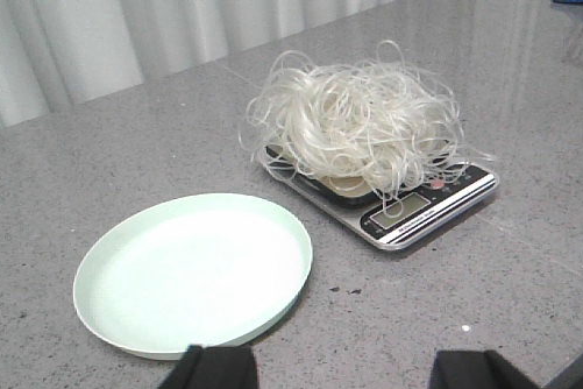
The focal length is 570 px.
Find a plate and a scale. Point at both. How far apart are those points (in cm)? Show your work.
Plate: at (204, 268), depth ~ 46.4 cm
Scale: at (393, 226), depth ~ 46.9 cm
Difference across the image ~ 15.8 cm
Depth difference = 46.9 - 46.4 = 0.5 cm
Straight-line distance = sqrt(difference across the image**2 + depth difference**2) = sqrt(15.8**2 + 0.5**2) = 15.8 cm
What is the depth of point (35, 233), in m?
0.522
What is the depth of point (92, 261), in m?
0.457
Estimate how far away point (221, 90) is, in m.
0.736
